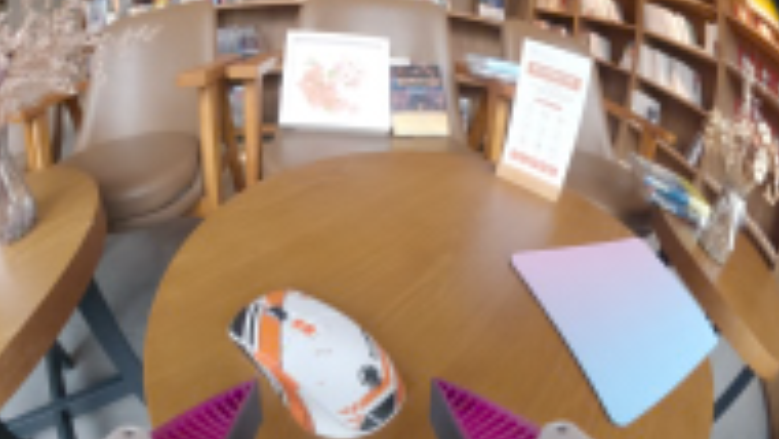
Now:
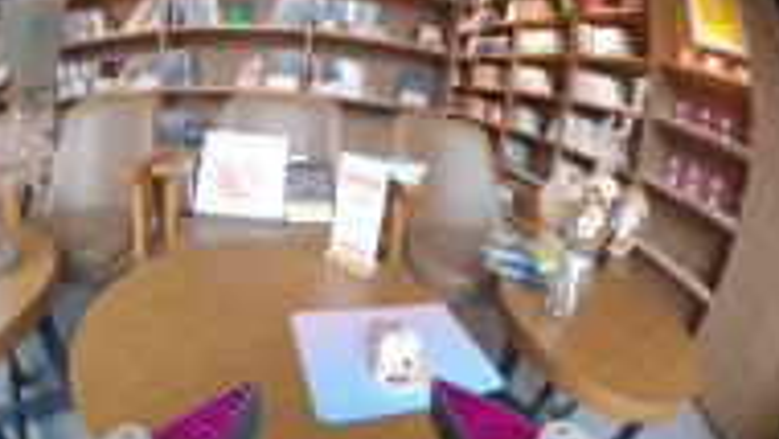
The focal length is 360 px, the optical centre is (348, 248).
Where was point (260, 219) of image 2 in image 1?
[362, 132]
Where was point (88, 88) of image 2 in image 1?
[121, 17]
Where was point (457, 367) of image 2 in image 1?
[686, 320]
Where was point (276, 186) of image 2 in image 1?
[380, 93]
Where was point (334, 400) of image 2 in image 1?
[617, 385]
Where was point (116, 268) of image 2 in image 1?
[182, 205]
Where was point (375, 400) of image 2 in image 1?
[649, 375]
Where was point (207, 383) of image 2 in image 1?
hidden
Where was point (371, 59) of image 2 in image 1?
out of view
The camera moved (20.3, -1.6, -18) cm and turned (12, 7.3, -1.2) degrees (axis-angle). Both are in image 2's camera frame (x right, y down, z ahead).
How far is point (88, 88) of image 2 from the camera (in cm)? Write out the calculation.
In image 1: (121, 17)
Lens distortion: too large to triangulate
Depth ≈ 162.3 cm
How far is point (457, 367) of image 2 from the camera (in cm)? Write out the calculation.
In image 1: (686, 320)
Lens distortion: too large to triangulate
Depth ≈ 46.1 cm
